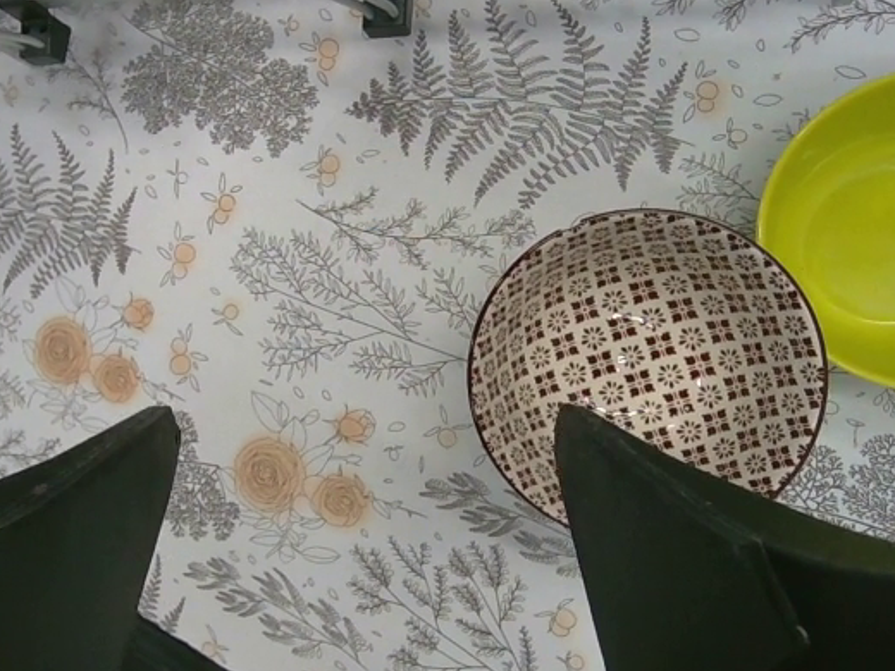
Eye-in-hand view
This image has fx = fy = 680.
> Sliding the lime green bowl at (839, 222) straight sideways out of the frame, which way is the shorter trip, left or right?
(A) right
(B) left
(A) right
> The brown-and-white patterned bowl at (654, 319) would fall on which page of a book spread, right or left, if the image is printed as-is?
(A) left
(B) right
(B) right
